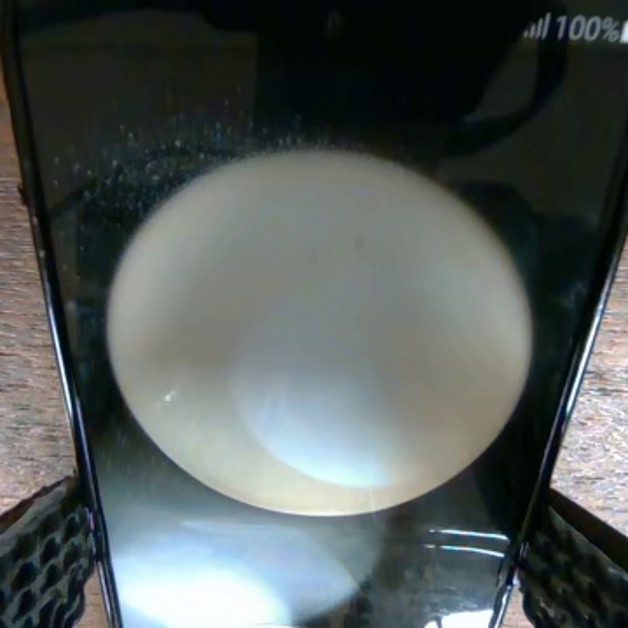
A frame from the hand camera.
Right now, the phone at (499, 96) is 7.0 centimetres from the gripper tips.
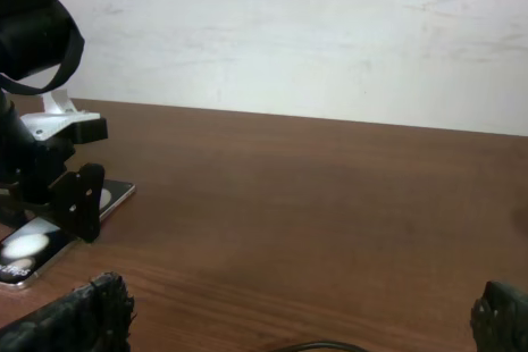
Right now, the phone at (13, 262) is 37.2 centimetres from the gripper tips.
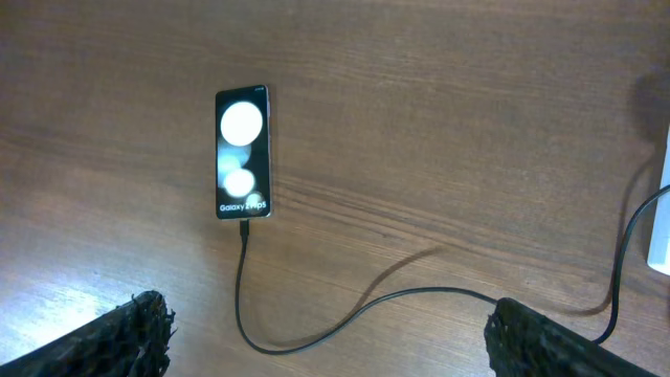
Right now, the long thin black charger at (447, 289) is 29.2 centimetres from the gripper tips.
